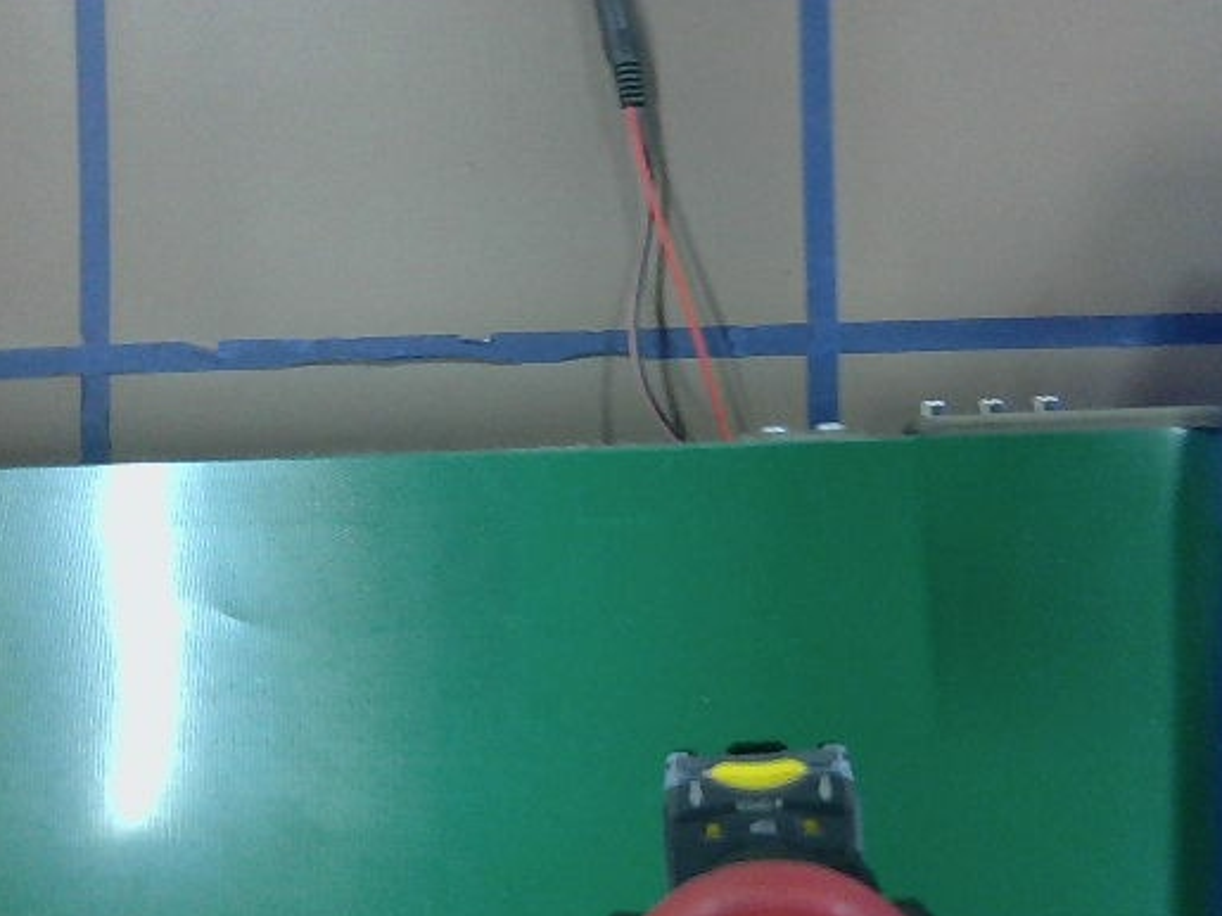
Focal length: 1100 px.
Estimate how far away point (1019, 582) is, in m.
0.272
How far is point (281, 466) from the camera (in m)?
0.280
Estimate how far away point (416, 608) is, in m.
0.280
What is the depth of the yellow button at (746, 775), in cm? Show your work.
Physical span ≈ 1.4 cm
Endpoints: (710, 777), (805, 773)
Span in pixels = √((805 − 710)² + (777 − 773)²) = 95 px
Depth = focal length × physical span / span in pixels = 1100 × 1.4 / 95 = 16.2 cm
